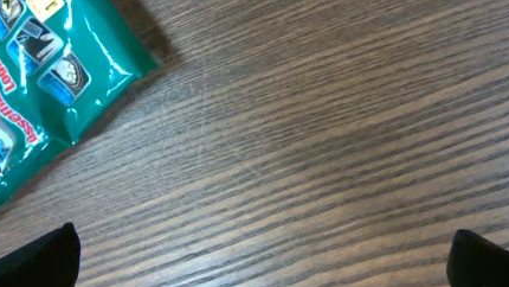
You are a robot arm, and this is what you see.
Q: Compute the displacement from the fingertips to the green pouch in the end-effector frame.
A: 3.8 in to the left / 1.2 in up / 2.8 in forward.
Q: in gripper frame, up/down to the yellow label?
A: 1.9 in up.
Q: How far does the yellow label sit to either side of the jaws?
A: 3.2 in to the left.
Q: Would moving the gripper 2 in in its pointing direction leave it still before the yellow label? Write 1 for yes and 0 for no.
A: 1
